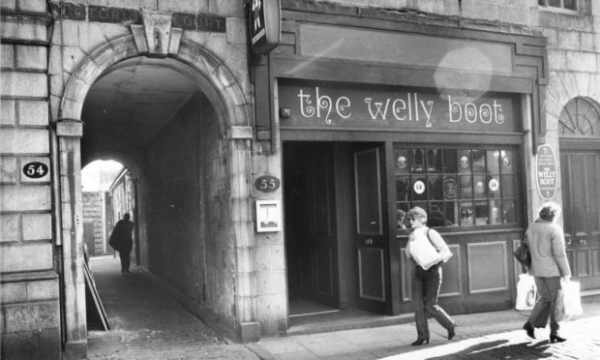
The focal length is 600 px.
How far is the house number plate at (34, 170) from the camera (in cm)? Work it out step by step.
Edges: (22, 169), (48, 169)
True size ≈ 29.3 cm
Size in pixels = 48 − 22 = 26 px
Distance from the camera = focal length × true size / size in pixels = 600 × 29.3 / 26 = 676.2 cm
